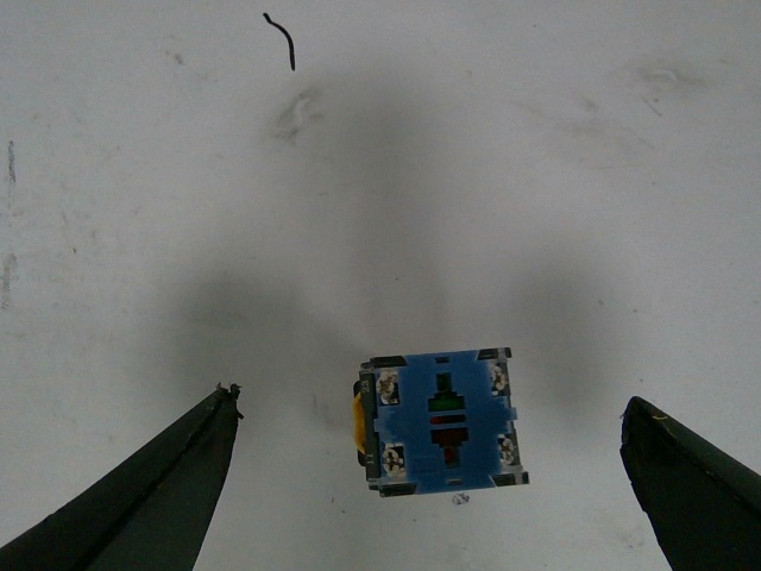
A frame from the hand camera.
Operator: alignment move for the small yellow-capped push button near <440, 437>? Give it in millimetres.
Robot: Right 4 millimetres, down 8 millimetres.
Operator: Tell me how far into the scene the small yellow-capped push button near <440, 437> sits, measured from the camera. Give it in millimetres.
Robot: 100 millimetres.
